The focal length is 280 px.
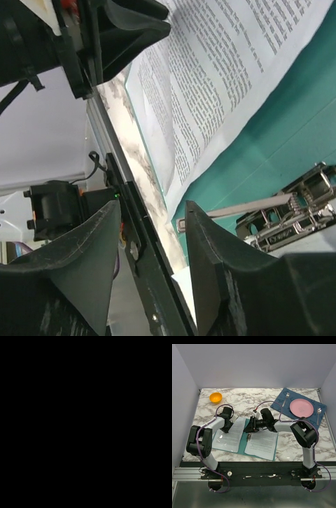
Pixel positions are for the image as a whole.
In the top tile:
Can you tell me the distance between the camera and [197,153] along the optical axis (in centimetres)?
24.2

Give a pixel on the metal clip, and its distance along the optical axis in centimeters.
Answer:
[294, 205], 15.3 centimeters

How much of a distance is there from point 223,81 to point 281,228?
0.358 ft

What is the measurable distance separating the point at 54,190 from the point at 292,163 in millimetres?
352

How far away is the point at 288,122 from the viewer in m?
0.156

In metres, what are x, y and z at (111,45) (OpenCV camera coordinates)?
(-0.042, -0.093, 0.206)

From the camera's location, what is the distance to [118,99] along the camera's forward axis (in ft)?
1.441

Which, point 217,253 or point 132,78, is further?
point 132,78

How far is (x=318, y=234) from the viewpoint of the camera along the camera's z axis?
0.144 meters

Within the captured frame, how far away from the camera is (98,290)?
0.096m

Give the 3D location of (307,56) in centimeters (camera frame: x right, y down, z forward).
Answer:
(7.1, -5.7, 14.0)

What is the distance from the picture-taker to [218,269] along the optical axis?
62mm

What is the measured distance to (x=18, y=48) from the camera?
0.159m

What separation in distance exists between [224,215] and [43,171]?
2.292 feet

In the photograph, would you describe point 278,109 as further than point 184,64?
No

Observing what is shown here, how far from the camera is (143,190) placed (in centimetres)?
38.6

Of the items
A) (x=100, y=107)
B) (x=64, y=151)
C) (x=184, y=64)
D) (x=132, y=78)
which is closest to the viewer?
(x=184, y=64)

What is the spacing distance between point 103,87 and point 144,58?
213 mm
